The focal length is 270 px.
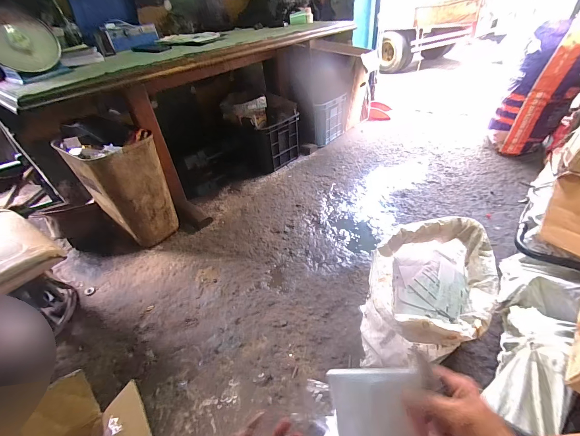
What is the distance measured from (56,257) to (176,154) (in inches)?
30.82

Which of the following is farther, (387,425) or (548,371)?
(548,371)

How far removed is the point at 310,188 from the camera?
164.3 centimetres

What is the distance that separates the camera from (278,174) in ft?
5.773

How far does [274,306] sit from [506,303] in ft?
2.496

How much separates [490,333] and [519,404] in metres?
0.332

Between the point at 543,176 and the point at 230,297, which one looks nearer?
the point at 230,297

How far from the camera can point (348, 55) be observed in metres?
1.750

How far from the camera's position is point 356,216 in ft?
4.677

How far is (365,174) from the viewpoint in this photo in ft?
5.601

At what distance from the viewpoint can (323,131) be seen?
193.1cm

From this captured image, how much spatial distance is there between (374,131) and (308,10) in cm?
94.1

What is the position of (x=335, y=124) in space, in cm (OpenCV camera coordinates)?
(32.7, -67.8, 197.9)

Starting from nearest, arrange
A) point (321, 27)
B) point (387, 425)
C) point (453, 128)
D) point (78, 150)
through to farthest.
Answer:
point (387, 425), point (78, 150), point (321, 27), point (453, 128)

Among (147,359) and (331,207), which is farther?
(331,207)

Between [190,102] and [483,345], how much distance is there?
5.791ft

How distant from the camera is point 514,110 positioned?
1.561m

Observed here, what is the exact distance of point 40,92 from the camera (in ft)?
2.340

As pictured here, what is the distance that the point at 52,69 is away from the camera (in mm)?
885

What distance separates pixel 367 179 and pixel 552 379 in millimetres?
1250

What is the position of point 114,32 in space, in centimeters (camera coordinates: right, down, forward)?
(-68.8, -72.8, 107.1)

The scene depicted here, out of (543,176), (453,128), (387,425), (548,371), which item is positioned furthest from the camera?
(453,128)

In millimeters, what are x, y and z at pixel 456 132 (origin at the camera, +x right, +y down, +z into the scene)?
(1196, -612, 1959)
